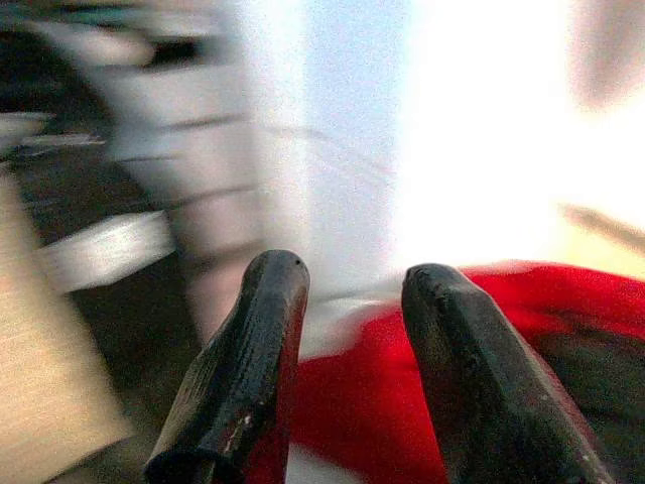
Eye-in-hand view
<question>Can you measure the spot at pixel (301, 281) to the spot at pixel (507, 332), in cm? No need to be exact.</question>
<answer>4 centimetres</answer>
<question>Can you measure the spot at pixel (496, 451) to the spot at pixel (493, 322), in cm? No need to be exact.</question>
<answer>2 centimetres</answer>
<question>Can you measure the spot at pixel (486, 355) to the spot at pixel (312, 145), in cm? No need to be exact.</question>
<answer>23 centimetres</answer>
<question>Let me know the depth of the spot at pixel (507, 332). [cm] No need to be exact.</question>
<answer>7 centimetres</answer>
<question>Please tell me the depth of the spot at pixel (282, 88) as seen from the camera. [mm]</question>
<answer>273 millimetres</answer>
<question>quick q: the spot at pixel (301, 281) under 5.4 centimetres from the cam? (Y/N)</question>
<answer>N</answer>
